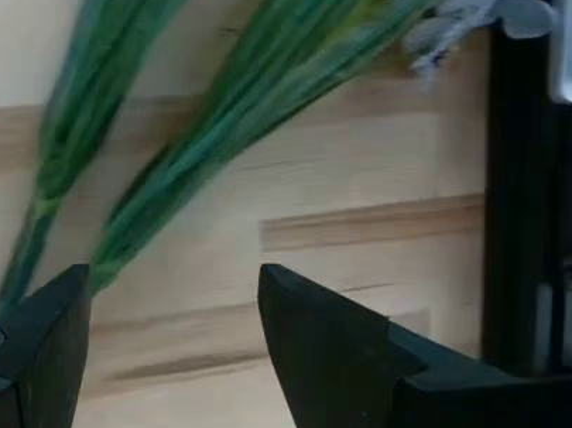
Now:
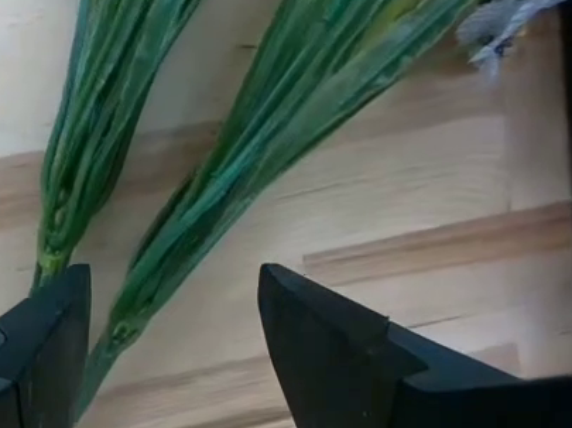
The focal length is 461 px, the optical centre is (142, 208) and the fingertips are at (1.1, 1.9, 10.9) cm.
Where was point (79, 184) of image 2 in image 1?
[75, 138]
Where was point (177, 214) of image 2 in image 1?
[157, 173]
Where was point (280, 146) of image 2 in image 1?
[251, 121]
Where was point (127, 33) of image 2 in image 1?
[127, 5]
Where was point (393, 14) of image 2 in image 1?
[354, 19]
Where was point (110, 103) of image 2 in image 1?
[110, 68]
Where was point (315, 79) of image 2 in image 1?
[285, 67]
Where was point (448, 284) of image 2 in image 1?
[382, 256]
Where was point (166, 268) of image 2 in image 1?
[143, 220]
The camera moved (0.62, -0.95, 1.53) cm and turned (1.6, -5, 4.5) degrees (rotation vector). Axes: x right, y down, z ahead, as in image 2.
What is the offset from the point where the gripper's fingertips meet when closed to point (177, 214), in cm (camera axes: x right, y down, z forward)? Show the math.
Match in image 1: (157, 173)
Lens distortion: small
Without the rotation = (157, 173) rotated by (-1.6, 5, -4.5) degrees = (195, 183)
Shift in y = 183 - 214 = -31 px
Pixels from centre = 183 - 208 = -25 px
Depth = (focal length * move down - pixels from centre * move ahead) / shift = (461 * (-0.95) - (-25) * 1.53) / (-31) = (-437.95 - (-38.25)) / (-31) = -399.7 / (-31) = 12.9 cm
Right of the camera = (x - centre x) * depth / focal length = (177 - 142) * 12.9 / 461 = 1.0 cm
Down from the camera = (y - centre y) * depth / focal length = (214 - 208) * 12.9 / 461 = 0.2 cm
From the fingertips = (right, down, depth) - fingertips = (1.0, 0.2, 12.9) - (1.1, 1.9, 10.9) = (-0.1, -1.7, 2.0) cm
Is that point where the fingertips would close? no
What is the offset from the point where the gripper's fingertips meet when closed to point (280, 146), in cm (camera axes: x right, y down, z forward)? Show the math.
Match in image 1: (251, 121)
Lens distortion: small
Without the rotation = (251, 121) rotated by (-1.6, 5, -4.5) degrees = (287, 122)
Shift in y = 122 - 146 = -24 px
Pixels from centre = 122 - 208 = -86 px
Depth = (focal length * move down - pixels from centre * move ahead) / shift = (461 * (-0.95) - (-86) * 1.53) / (-24) = (-437.95 - (-131.58)) / (-24) = -306.37 / (-24) = 12.8 cm
Right of the camera = (x - centre x) * depth / focal length = (280 - 142) * 12.8 / 461 = 3.8 cm
Down from the camera = (y - centre y) * depth / focal length = (146 - 208) * 12.8 / 461 = -1.7 cm
From the fingertips = (right, down, depth) - fingertips = (3.8, -1.7, 12.8) - (1.1, 1.9, 10.9) = (2.7, -3.6, 1.9) cm
Is that point where the fingertips would close? no
